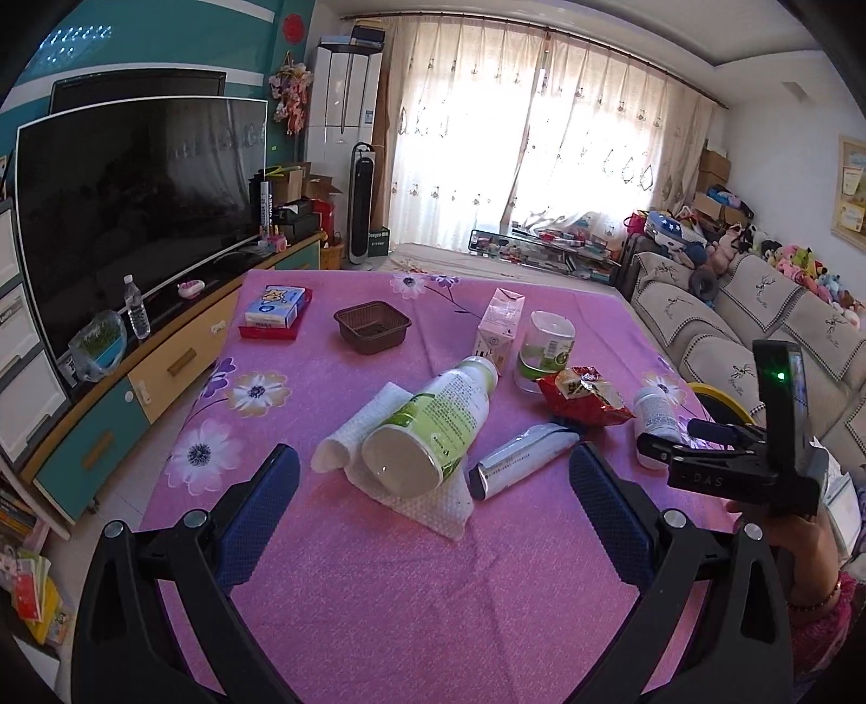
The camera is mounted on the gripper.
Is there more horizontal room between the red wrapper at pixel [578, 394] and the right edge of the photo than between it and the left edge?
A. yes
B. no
B
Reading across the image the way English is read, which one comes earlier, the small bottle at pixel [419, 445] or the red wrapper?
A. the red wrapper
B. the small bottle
B
